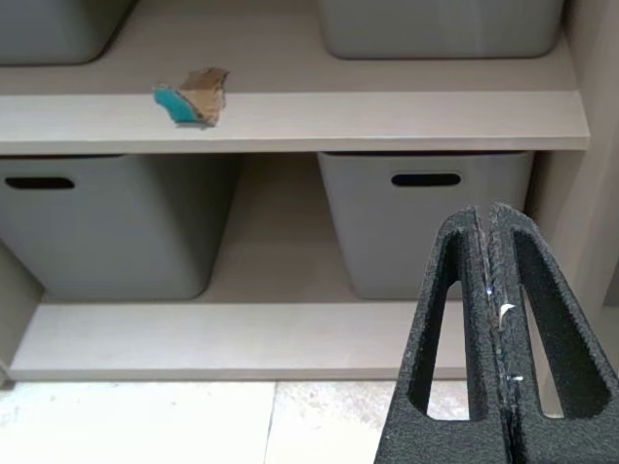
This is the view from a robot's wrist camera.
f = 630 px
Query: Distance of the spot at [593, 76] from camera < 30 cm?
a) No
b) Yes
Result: a)
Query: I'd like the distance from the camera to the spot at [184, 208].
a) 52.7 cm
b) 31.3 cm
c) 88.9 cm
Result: c)
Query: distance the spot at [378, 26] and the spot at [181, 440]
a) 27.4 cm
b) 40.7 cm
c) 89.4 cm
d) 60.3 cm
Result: d)
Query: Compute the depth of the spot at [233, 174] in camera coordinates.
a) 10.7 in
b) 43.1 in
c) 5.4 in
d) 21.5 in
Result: b)
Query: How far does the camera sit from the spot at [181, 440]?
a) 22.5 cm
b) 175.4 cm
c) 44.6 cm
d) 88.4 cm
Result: d)
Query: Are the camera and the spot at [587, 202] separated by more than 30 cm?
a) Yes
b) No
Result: a)
